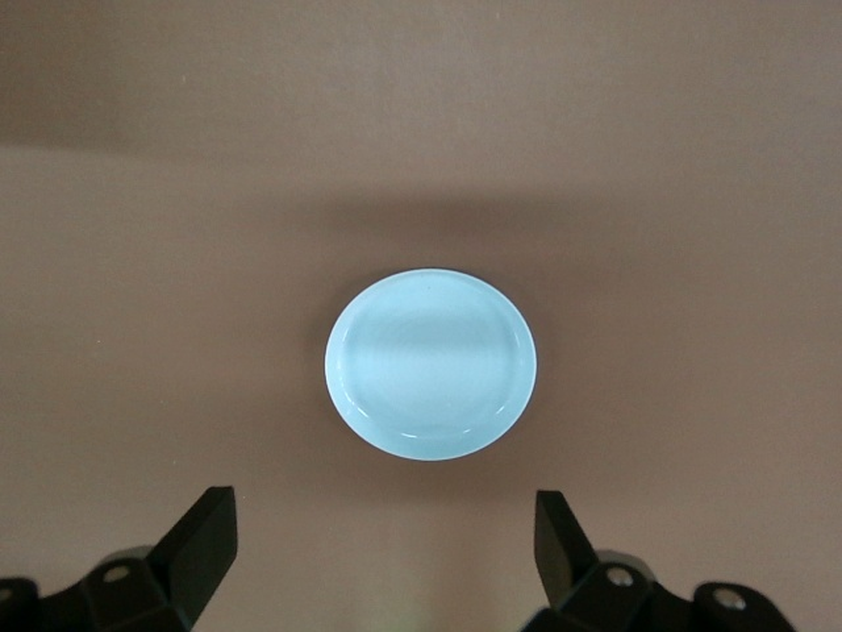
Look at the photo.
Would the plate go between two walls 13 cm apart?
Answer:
No.
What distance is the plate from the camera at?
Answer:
45.9 cm.
